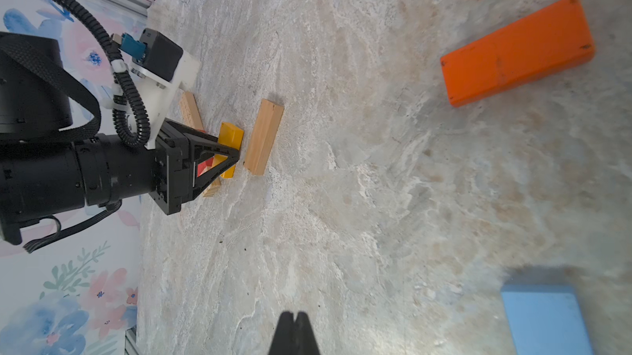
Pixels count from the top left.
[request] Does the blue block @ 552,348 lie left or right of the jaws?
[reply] Right.
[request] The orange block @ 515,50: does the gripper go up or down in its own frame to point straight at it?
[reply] Up.
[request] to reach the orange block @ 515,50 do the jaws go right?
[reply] Yes.
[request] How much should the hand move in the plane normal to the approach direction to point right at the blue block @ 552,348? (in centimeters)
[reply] Right: 12.6 centimeters, then down: 4.1 centimeters.
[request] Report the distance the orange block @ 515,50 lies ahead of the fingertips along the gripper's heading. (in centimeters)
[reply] 9.5 centimeters.
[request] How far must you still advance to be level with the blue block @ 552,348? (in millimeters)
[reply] 19 millimeters.
